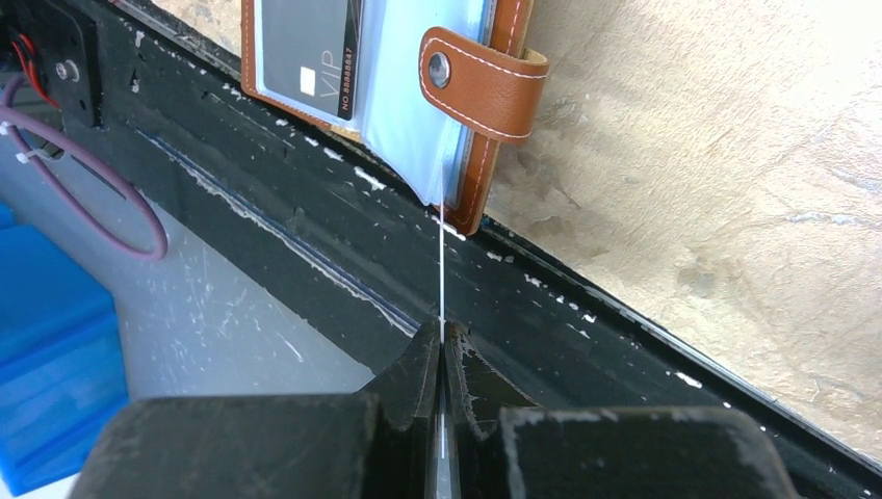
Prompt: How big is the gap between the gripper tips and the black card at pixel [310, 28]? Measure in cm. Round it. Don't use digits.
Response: Fourteen centimetres.

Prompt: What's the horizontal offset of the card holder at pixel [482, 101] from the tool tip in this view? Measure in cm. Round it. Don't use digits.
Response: One centimetre to the right.

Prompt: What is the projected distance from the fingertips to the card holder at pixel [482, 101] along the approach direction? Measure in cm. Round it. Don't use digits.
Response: Three centimetres.

